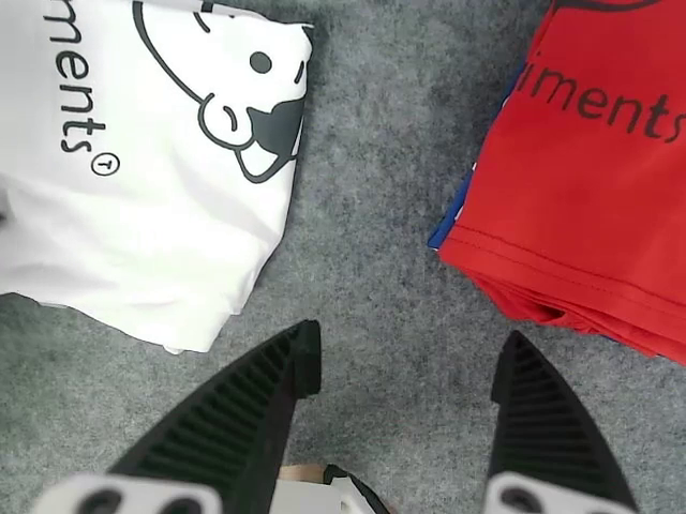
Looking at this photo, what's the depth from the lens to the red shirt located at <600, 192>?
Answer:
It's 8.0 in away.
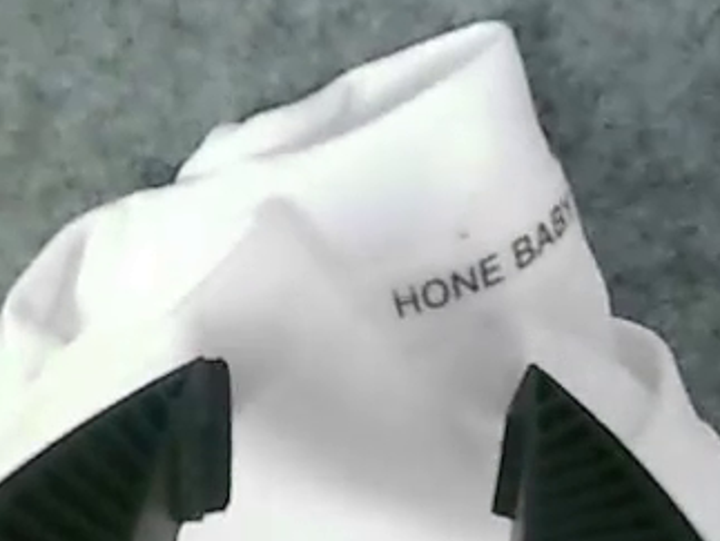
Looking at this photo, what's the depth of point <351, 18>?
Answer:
It's 5.2 in away.
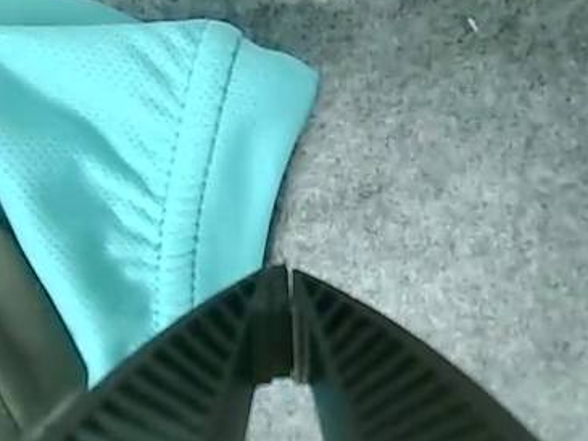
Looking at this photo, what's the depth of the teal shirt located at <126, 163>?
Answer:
It's 5.9 in away.
